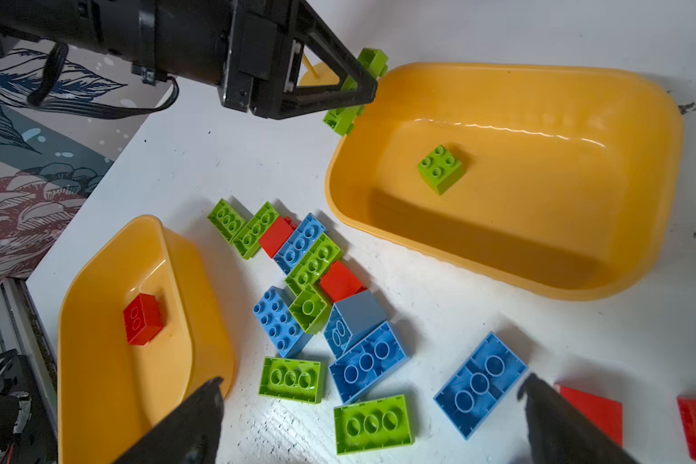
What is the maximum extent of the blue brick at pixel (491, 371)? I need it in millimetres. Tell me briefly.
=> Roughly 63 mm at its longest.
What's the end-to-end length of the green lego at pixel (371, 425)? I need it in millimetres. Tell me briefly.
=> I'd guess 63 mm.
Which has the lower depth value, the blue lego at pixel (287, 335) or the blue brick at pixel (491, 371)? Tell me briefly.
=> The blue brick is in front.
